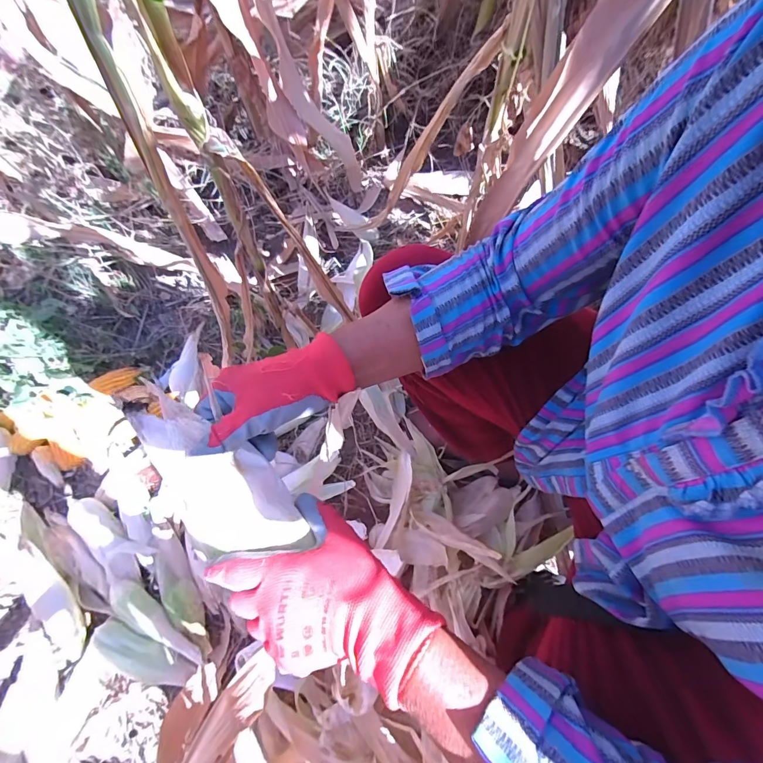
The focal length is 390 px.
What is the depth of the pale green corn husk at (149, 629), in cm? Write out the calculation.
Edges: (111, 586), (194, 673)
Real span ≈ 18.8 cm
Apparent span = √((194 − 111)² + (673 − 586)²) = 120 px
Distance = focal length × real span / apparent span = 390 × 18.8 / 120 = 61.1 cm
